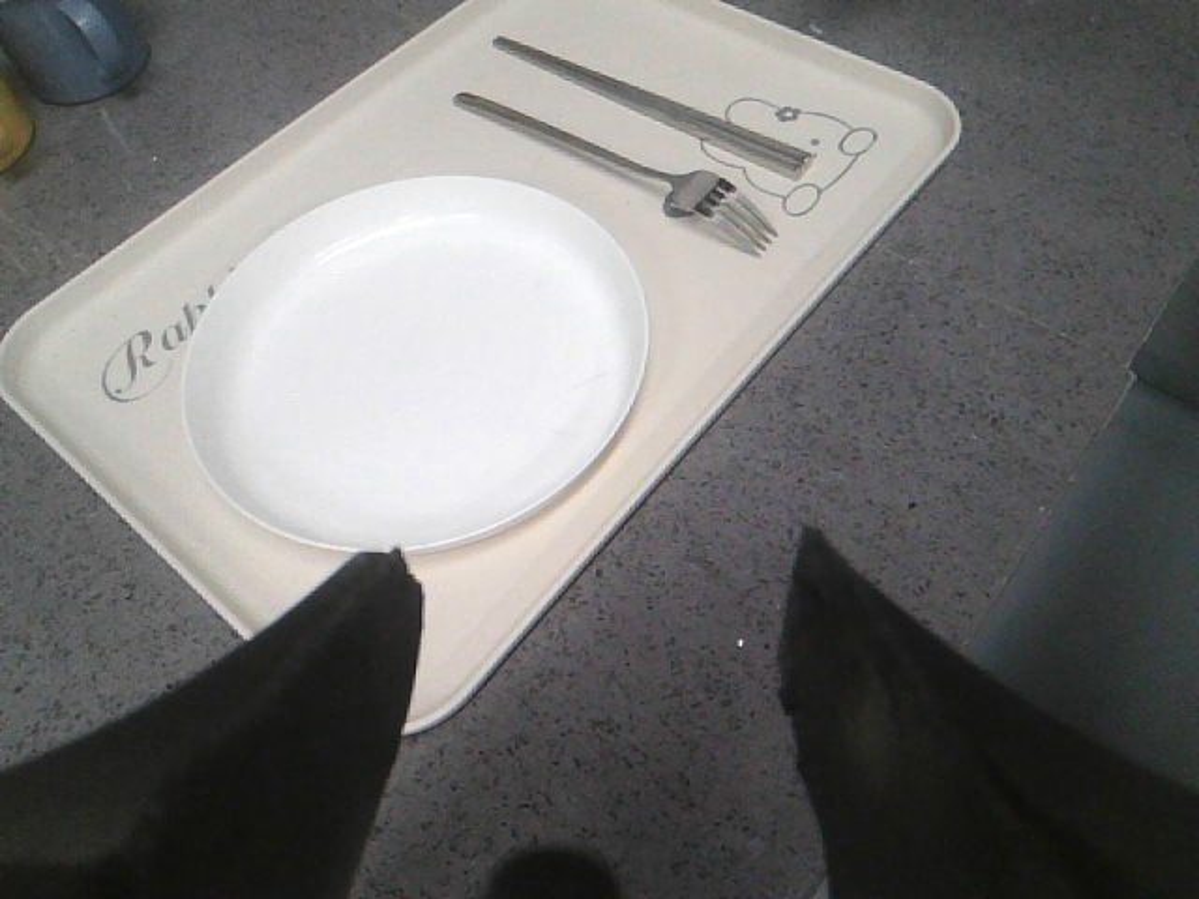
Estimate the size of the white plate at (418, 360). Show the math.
True span: about 18.1 cm
Opposite edges: (188, 363), (643, 363)
Span in pixels = 643 - 188 = 455 px
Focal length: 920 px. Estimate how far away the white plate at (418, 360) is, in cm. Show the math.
Distance = focal length * true span / span in pixels = 920 * 18.1 / 455 = 36.6 cm
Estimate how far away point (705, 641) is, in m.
0.31
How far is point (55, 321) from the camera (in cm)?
40.4
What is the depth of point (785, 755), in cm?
28.6
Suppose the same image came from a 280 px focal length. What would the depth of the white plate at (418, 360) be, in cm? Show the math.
Distance = focal length * true span / span in pixels = 280 * 18.1 / 455 = 11.1 cm
